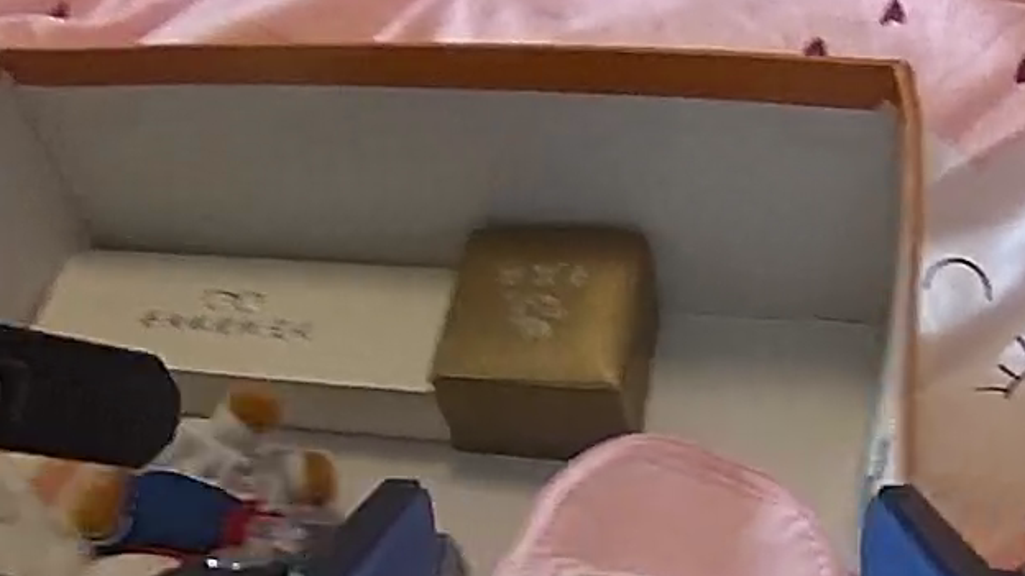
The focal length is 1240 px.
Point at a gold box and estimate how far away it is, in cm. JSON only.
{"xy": [551, 322], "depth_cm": 36.3}
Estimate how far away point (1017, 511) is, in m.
0.352
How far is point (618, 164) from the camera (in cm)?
36.7
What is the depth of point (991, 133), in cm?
41.1
